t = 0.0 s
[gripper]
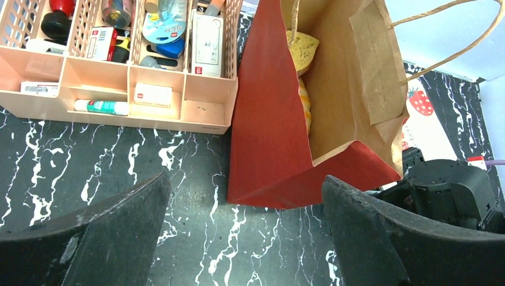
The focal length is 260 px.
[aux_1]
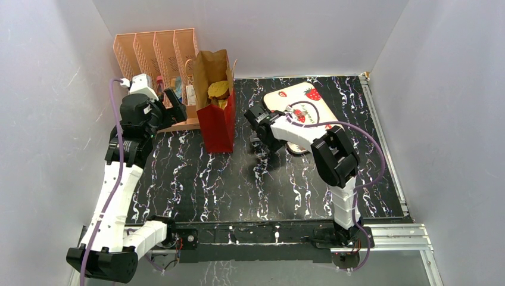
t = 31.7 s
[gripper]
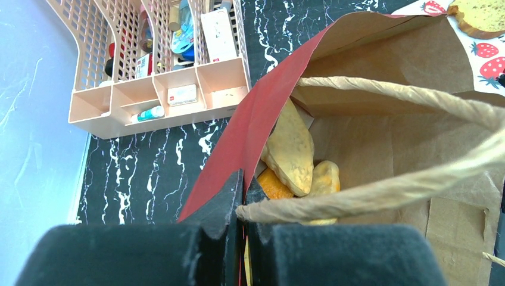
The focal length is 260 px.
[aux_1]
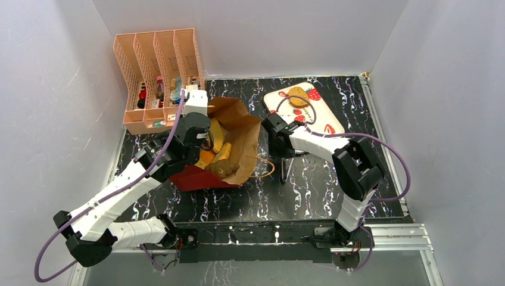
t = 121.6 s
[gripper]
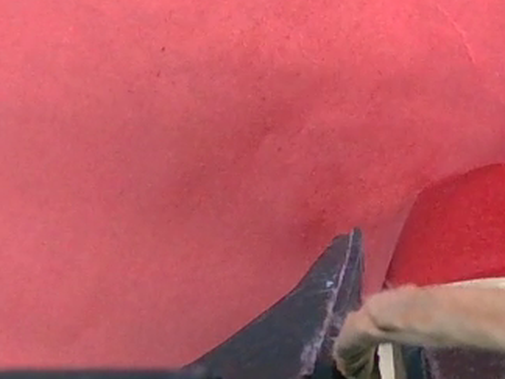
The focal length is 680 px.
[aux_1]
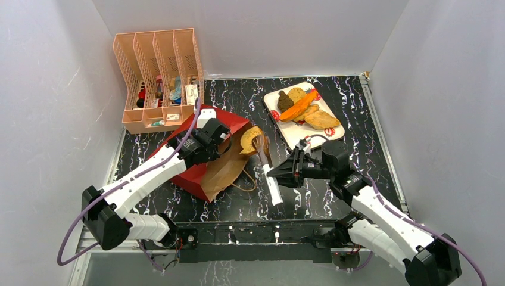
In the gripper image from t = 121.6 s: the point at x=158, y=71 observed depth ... 21 cm.
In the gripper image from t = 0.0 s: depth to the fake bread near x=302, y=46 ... 43 cm.
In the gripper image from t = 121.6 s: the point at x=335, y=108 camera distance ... 20 cm.
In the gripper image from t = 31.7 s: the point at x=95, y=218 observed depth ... 48 cm.
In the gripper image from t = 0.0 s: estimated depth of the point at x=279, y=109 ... 26 cm.
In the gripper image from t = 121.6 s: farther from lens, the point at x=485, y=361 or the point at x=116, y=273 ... The point at x=116, y=273.
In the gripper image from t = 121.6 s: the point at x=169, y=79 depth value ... 21 cm.
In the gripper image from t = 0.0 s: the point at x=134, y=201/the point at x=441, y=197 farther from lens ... The point at x=441, y=197.
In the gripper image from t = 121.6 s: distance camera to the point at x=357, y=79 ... 19 cm.
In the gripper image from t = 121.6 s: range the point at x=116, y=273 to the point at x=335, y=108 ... 9 cm.
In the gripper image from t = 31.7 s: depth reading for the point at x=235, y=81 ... 50 cm.
